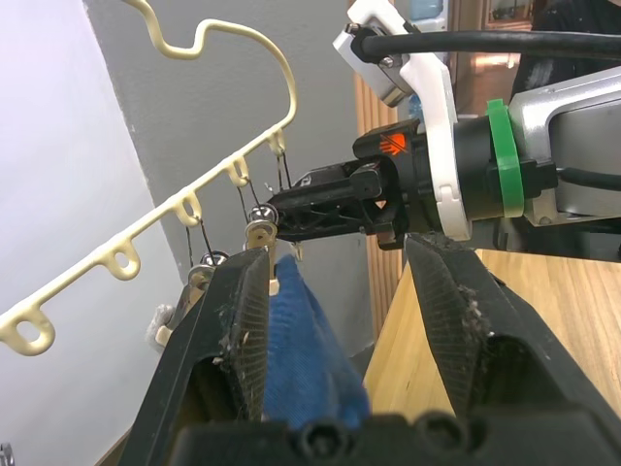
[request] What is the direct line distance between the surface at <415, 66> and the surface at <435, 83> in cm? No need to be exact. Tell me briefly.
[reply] Estimated: 1cm.
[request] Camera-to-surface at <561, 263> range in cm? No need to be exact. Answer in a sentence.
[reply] Its depth is about 50cm.
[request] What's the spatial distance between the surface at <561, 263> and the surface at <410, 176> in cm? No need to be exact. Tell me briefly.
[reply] Approximately 44cm.
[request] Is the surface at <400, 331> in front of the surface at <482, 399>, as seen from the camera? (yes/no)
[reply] No.
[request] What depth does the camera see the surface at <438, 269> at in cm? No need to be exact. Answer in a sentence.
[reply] It's roughly 8cm from the lens.
